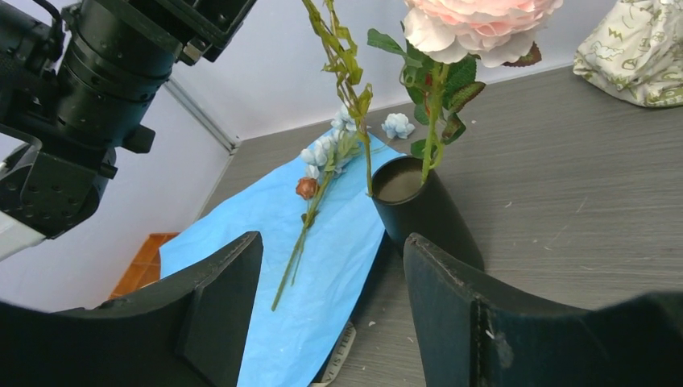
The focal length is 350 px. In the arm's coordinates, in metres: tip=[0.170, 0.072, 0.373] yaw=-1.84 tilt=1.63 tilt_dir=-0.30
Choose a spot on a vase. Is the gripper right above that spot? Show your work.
Vase: at (416, 207)
Where the gripper would land: below the picture
Error right in the picture ≈ 0.005 m
Error up in the picture ≈ 0.148 m
Picture right, in the arm's axes = (cos(yaw), sin(yaw)) = (cos(-1.84), sin(-1.84)) = (-0.266, -0.964)
Picture up, in the arm's axes = (-sin(yaw), cos(yaw)) = (0.964, -0.266)
Move = error right × picture right + error up × picture up = 0.005 × (-0.266, -0.964) + 0.148 × (0.964, -0.266) = (0.141, -0.044) m
Goal = tip + move = (0.170, 0.072) + (0.141, -0.044) = (0.311, 0.028) m
Length of the move = √(0.141² + (-0.044)²) = 0.148 m
Lined up (within 0.02 m)? 0.148 ≥ 0.02, so no
